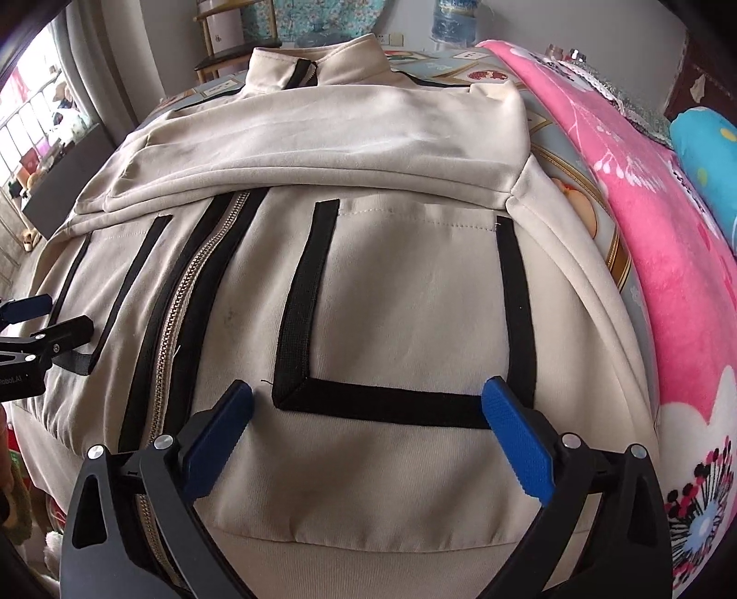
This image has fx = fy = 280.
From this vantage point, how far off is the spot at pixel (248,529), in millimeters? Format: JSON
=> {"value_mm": 80}
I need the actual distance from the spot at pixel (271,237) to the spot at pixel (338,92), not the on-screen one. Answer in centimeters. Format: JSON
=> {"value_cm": 19.2}
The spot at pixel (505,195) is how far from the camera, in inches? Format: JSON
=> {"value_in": 6.1}
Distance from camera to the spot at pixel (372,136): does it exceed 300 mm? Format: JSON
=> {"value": false}
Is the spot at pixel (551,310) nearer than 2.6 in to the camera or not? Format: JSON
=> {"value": false}
